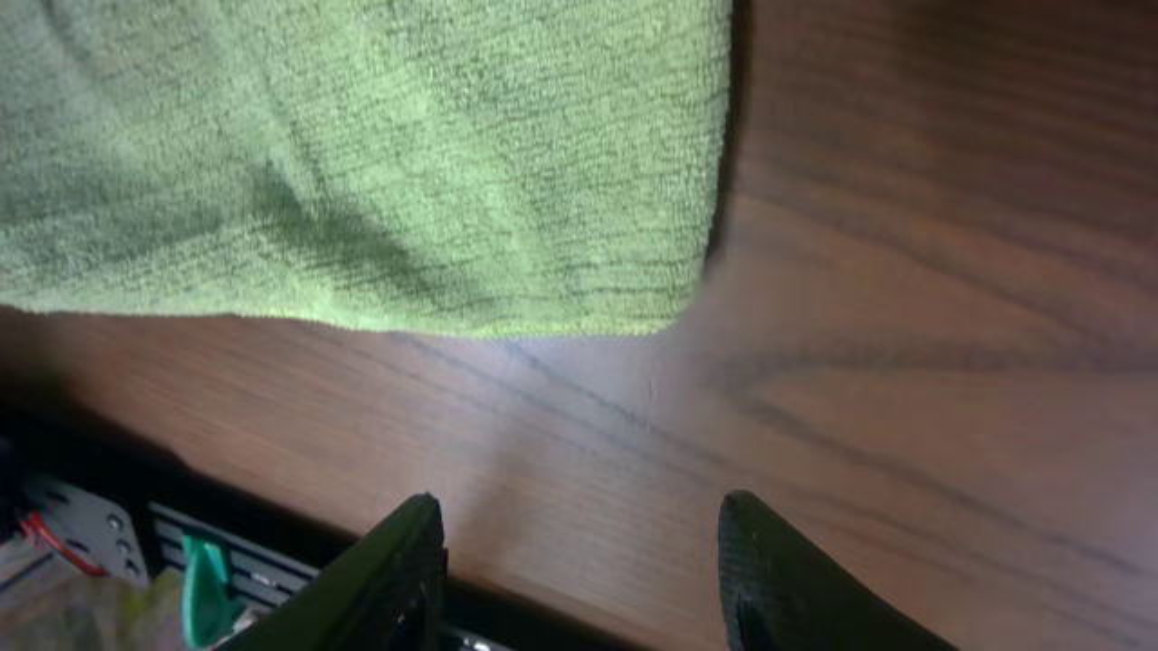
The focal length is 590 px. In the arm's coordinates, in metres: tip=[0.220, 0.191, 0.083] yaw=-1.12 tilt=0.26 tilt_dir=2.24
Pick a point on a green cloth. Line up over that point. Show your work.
Green cloth: at (355, 163)
Spot straight below the gripper: (653, 305)
Error right in the image ≈ -0.097 m
Error up in the image ≈ 0.035 m
Image right, in the arm's axes = (cos(yaw), sin(yaw)) = (cos(-1.12), sin(-1.12)) = (0.436, -0.900)
Image up, in the arm's axes = (-sin(yaw), cos(yaw)) = (0.900, 0.436)
Move = error right × image right + error up × image up = -0.097 × (0.436, -0.900) + 0.035 × (0.900, 0.436) = (-0.011, 0.103) m
Goal = tip + move = (0.220, 0.191) + (-0.011, 0.103) = (0.209, 0.294) m
Distance to move = √((-0.011)² + 0.103²) = 0.104 m
Lined up before moving (within 0.02 m)? 0.104 ≥ 0.02, so no
